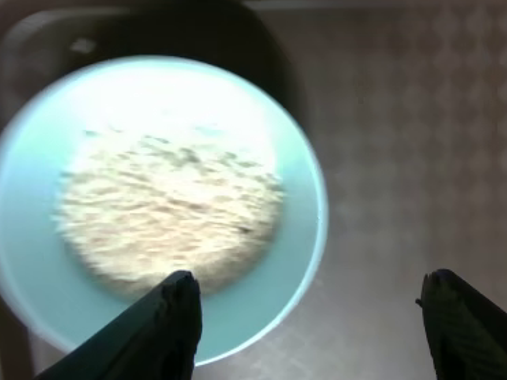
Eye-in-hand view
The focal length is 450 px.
(1) What is the lateral distance, with direction, from the gripper tips to the rice bowl at pixel <146, 204>? Answer in a sentence.
Solution: The horizontal offset in the image from the tool tip to the rice bowl at pixel <146, 204> is 71 mm left.
(2) How far ahead along the tool axis is the rice bowl at pixel <146, 204> from the TCP? Answer in a sentence.
Solution: The fingertips would draw even with the rice bowl at pixel <146, 204> after a forward move of 91 mm.
